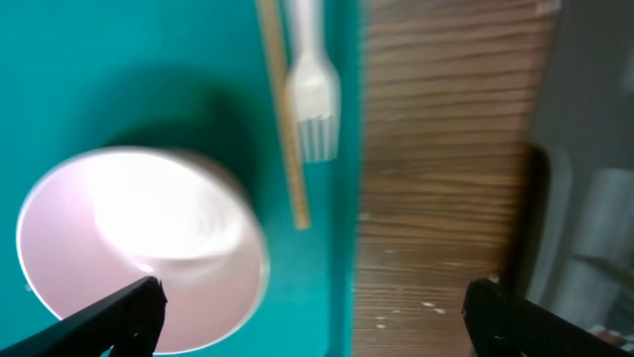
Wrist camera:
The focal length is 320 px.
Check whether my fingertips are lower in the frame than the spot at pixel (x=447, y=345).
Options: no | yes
no
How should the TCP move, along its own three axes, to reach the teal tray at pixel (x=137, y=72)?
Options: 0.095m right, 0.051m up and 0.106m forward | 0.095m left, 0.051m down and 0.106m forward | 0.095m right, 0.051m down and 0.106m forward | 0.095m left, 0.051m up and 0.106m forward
0.095m left, 0.051m up and 0.106m forward
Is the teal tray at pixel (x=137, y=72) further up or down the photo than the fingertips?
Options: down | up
up
